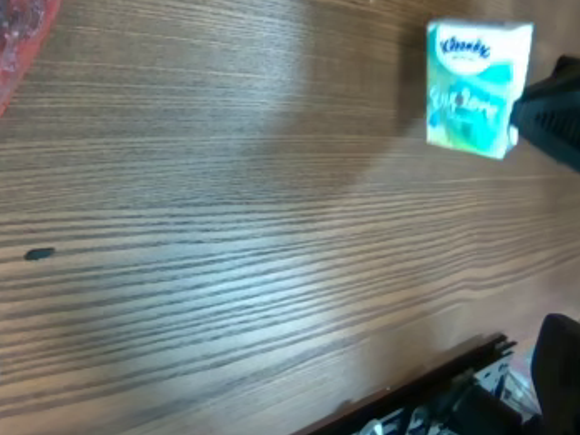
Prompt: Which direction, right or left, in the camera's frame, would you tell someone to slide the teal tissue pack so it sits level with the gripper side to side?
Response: Left

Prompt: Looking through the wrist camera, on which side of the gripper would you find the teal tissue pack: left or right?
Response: Right

